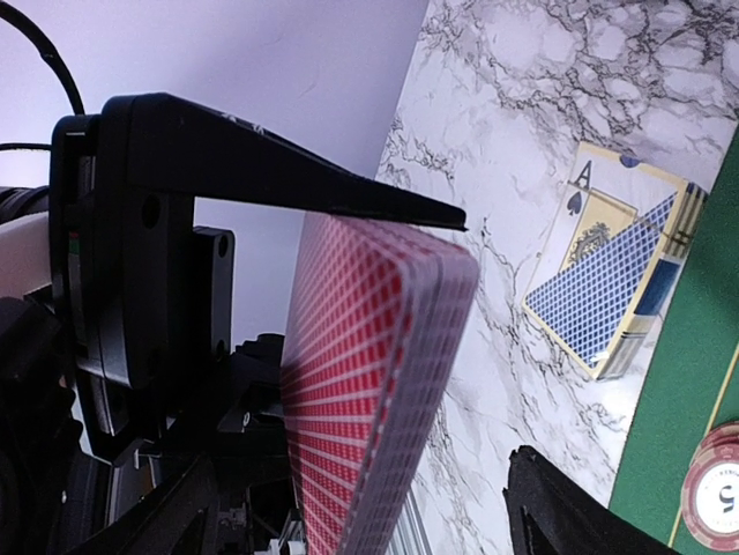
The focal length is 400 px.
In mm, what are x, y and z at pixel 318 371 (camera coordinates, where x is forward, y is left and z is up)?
(80, 9, -20)

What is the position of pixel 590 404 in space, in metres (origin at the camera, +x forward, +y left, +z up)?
(0.164, -0.112, -0.063)

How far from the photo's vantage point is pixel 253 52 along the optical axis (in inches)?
16.25

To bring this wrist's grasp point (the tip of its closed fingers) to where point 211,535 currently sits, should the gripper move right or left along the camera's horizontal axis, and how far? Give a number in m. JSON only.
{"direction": "left", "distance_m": 0.039}

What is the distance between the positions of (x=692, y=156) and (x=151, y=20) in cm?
51.5

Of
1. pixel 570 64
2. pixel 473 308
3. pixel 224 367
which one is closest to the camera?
pixel 224 367

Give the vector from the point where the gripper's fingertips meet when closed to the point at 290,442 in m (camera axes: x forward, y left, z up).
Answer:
(0.007, 0.020, 0.007)

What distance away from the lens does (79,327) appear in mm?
83

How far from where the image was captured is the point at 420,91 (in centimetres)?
38.8

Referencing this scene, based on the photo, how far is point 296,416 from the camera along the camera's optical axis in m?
0.095

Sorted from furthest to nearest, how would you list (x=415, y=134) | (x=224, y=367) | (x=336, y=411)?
(x=415, y=134), (x=224, y=367), (x=336, y=411)

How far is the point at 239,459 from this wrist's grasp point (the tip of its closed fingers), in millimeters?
33

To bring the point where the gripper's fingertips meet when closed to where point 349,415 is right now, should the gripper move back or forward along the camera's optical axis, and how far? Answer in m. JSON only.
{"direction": "back", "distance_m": 0.036}

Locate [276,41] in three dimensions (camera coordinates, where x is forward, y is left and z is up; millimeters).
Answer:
(410, 99, 276)

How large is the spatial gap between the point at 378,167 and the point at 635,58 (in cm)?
41.0

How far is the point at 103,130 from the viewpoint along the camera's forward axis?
0.071 m

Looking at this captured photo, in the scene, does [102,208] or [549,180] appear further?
[549,180]

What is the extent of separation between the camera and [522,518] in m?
0.081

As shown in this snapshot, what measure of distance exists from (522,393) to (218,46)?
467 mm

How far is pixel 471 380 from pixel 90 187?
0.826 ft

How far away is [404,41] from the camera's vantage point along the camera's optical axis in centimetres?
43.3

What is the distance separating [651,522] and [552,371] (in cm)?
9.7

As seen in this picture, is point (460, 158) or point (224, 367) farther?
point (460, 158)

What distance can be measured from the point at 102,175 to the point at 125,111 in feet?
0.049

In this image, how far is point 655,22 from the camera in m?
0.129

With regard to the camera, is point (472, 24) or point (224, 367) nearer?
point (224, 367)

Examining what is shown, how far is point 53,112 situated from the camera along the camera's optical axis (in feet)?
1.265
